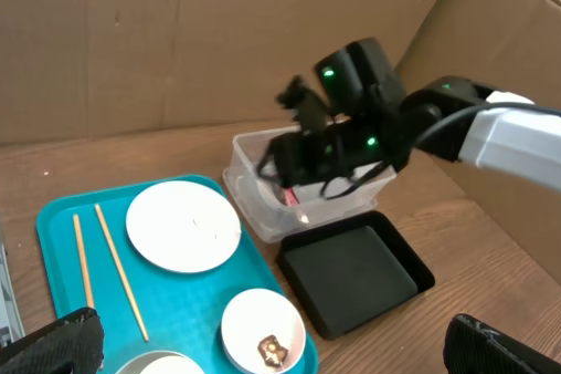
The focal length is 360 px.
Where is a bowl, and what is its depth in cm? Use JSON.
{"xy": [260, 315], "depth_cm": 52.8}
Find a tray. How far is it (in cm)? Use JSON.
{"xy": [181, 300], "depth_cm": 52.8}
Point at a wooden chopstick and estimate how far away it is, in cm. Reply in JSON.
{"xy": [98, 209], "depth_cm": 58.0}
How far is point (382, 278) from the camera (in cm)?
68.3
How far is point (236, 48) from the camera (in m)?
0.701
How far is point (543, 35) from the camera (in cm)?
77.4
